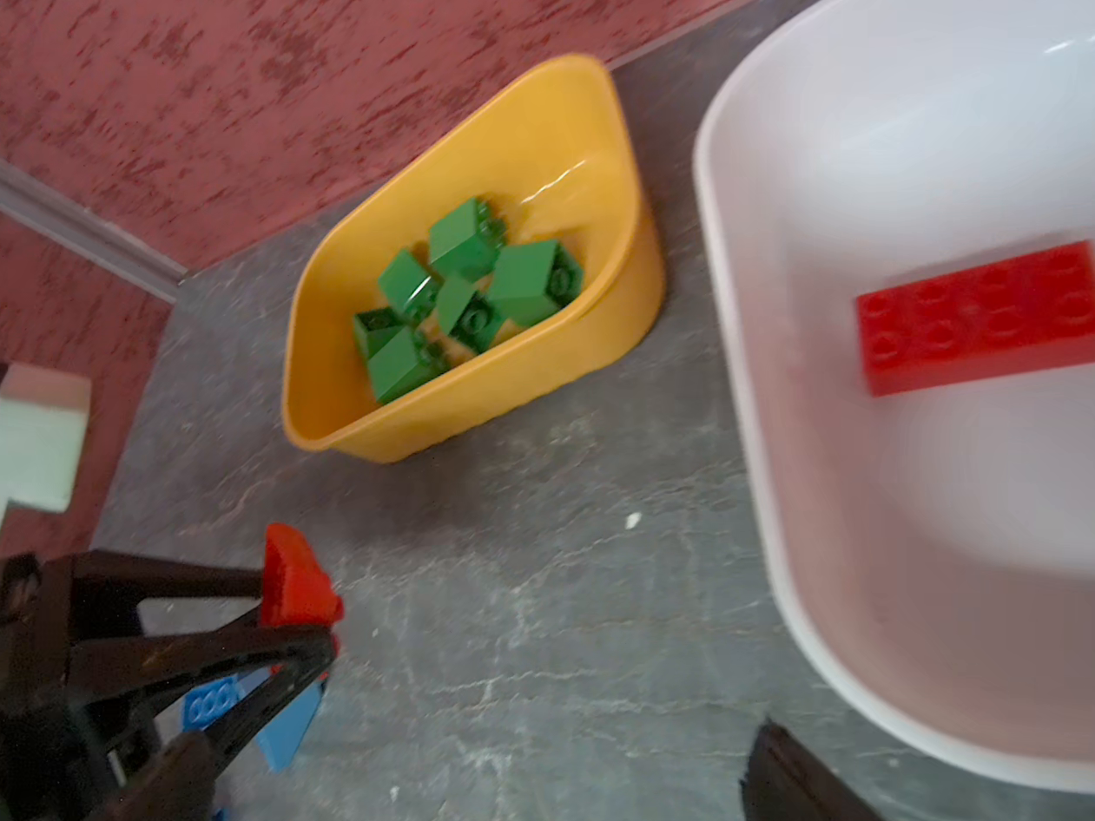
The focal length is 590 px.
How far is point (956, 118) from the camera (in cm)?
23.3
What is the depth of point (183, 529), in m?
0.546
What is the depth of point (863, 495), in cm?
21.4
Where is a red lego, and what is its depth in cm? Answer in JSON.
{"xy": [1015, 315], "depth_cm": 18.6}
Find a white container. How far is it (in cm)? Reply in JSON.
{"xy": [1038, 547], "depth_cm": 18.1}
